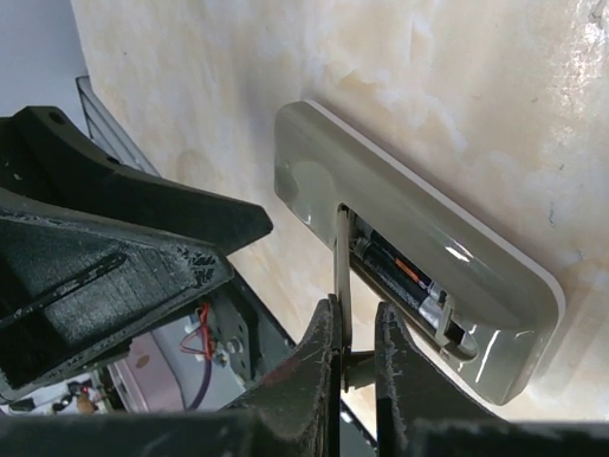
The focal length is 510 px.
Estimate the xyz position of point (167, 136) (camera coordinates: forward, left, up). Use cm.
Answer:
(40.3, 10.0, 6.8)

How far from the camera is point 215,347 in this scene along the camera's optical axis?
0.443m

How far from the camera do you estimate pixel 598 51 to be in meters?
0.104

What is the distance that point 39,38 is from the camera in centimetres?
57.6

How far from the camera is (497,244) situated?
136 millimetres

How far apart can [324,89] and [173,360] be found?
556mm

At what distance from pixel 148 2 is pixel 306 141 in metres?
0.211

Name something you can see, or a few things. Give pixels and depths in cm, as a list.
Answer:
- batteries (399, 278): 16.2 cm
- thin grey battery cover (341, 262): 15.7 cm

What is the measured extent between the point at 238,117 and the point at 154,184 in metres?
0.067

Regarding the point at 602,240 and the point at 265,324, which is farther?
the point at 265,324

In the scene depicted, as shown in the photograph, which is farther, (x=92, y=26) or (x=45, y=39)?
(x=45, y=39)

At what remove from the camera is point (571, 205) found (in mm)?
122

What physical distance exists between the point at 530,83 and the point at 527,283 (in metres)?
0.051

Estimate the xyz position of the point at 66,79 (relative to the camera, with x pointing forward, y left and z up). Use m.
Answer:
(0.613, 0.260, 0.165)

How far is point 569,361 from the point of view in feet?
0.451

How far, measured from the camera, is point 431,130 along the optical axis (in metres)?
0.157

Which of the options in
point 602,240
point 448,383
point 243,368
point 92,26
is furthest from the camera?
point 92,26

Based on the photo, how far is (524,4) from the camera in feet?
0.382
